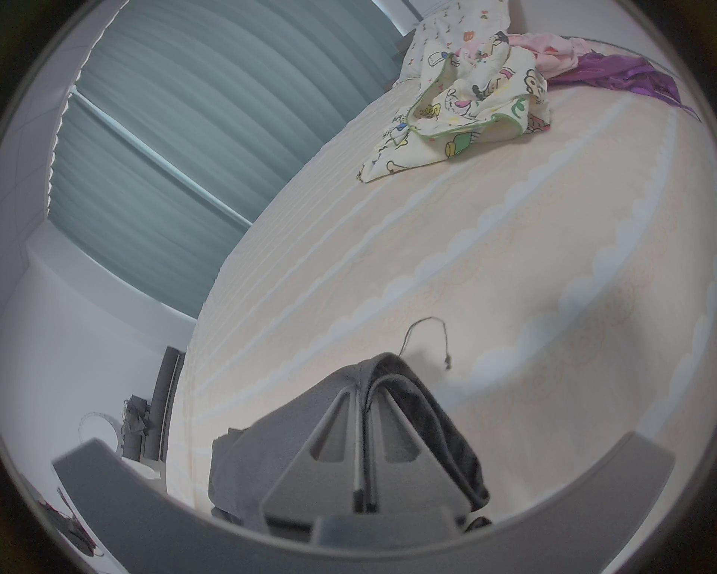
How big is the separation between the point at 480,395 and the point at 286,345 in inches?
7.44

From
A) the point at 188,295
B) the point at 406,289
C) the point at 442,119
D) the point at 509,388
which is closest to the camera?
the point at 509,388

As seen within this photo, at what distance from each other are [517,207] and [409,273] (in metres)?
0.093

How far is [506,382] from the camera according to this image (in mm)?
73

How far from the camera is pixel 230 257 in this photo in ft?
3.662

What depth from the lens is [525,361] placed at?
71mm

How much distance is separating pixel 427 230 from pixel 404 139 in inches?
5.80

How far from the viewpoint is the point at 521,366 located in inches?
2.81

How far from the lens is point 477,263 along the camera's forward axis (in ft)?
0.363

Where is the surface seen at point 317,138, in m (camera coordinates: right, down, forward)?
(-0.278, -1.021, 1.107)

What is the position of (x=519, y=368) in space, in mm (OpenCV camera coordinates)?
(78, 39, 72)

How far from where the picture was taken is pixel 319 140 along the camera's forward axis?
1.122 metres

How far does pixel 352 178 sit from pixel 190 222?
170.1 centimetres

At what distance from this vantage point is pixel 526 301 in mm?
82

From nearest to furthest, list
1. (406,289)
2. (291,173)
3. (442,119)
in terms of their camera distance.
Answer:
1. (406,289)
2. (442,119)
3. (291,173)

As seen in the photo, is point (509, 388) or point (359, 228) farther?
point (359, 228)

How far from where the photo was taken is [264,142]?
1.042 meters

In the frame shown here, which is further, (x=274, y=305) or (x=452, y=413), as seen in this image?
(x=274, y=305)

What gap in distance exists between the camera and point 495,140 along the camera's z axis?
0.136 meters

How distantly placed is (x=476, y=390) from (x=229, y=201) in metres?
1.726

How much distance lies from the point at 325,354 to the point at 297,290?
4.47 inches

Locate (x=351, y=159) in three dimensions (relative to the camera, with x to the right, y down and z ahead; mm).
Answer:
(-14, -293, 394)

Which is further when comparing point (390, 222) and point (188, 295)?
point (188, 295)
